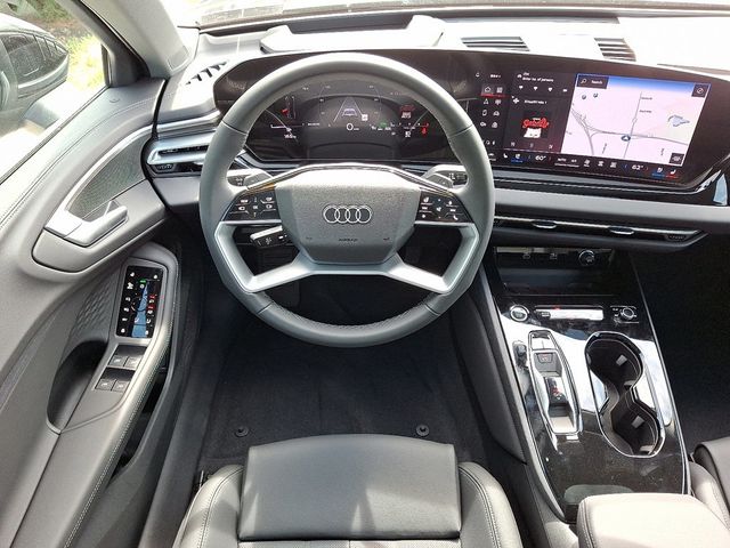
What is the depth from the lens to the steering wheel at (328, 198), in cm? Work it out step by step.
Edges: (199, 198), (495, 198)
Physical size across the line of sight: about 38.3 cm
Apparent size = 495 - 199 = 296 px
Focal length: about 530 px
Distance = focal length * physical size / apparent size = 530 * 38.3 / 296 = 68.6 cm
